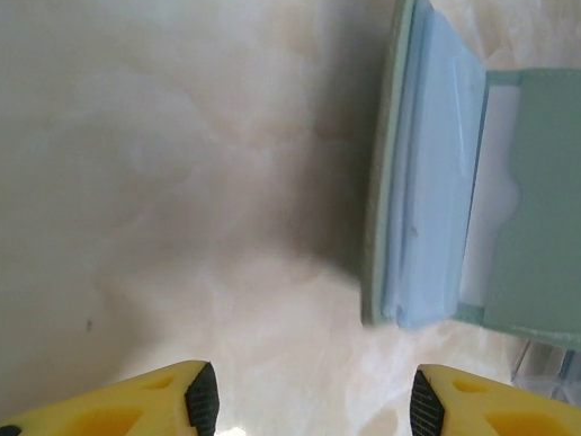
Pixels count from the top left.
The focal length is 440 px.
sideways alignment to the grey-green pouch: Right 3.2 inches
TCP to the grey-green pouch along tool axis: 2.2 inches
